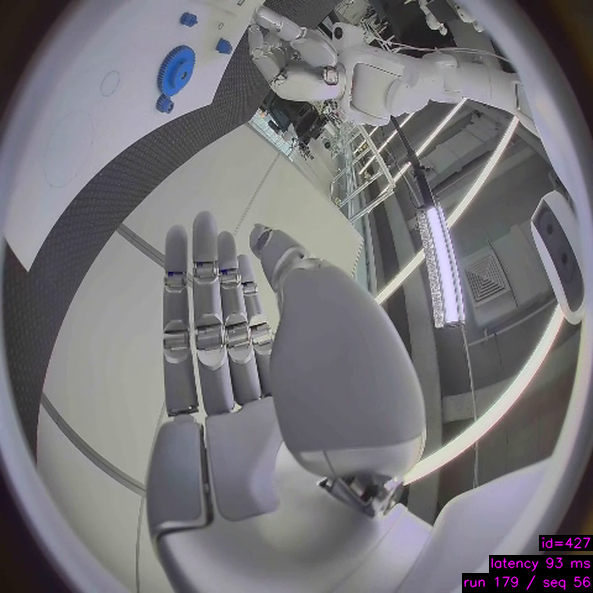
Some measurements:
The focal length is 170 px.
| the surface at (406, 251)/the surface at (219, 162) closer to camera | the surface at (219, 162) |
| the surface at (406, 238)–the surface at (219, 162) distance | 2.7 m |
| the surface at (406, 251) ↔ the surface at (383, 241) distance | 0.5 m |
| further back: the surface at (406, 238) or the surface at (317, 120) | the surface at (406, 238) |
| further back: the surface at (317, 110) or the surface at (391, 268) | the surface at (391, 268) |
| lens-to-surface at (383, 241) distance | 2.6 m |
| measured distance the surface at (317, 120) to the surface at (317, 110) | 0.1 m |
